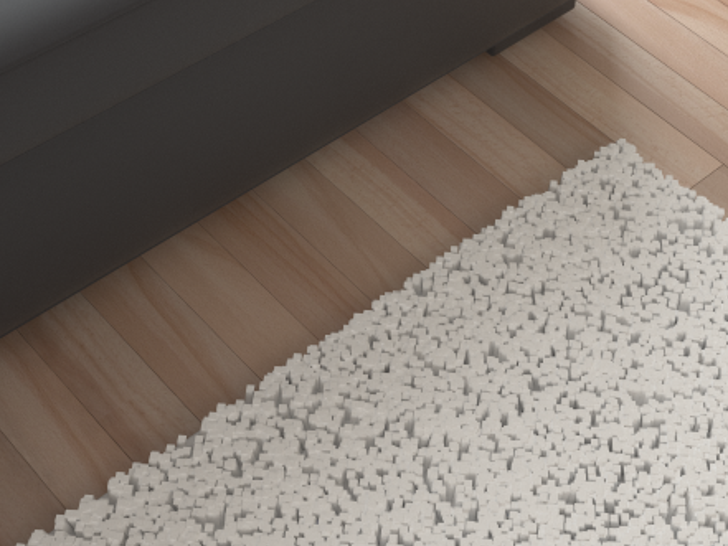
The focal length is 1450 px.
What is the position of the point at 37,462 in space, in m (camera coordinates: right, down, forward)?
(-0.35, 0.21, 1.67)

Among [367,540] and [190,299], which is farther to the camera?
[190,299]

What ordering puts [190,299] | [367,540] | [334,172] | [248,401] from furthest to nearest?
[334,172]
[190,299]
[248,401]
[367,540]

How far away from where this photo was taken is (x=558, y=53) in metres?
2.08

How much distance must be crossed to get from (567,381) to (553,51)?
593 millimetres

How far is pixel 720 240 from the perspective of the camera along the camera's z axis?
1.81m

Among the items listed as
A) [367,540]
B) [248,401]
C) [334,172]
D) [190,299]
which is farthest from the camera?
[334,172]

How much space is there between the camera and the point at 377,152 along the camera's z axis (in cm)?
196

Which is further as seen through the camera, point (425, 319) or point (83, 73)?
point (425, 319)

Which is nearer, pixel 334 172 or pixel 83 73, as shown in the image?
pixel 83 73

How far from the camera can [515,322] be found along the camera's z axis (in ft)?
5.69

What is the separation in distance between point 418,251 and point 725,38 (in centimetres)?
62

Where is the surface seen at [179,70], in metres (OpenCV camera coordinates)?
(-0.19, -0.22, 1.56)

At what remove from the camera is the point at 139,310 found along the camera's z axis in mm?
1797

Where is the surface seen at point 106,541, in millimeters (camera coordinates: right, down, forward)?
(-262, 276, 1570)

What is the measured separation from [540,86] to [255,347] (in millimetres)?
581

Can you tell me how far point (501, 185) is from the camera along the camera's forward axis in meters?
1.92

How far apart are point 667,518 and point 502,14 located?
0.73 m

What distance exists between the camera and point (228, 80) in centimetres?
167

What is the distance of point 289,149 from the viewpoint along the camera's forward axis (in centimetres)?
183

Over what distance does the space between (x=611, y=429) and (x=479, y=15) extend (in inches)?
23.7

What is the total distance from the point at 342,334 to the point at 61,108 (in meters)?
0.44

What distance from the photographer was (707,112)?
2000 mm
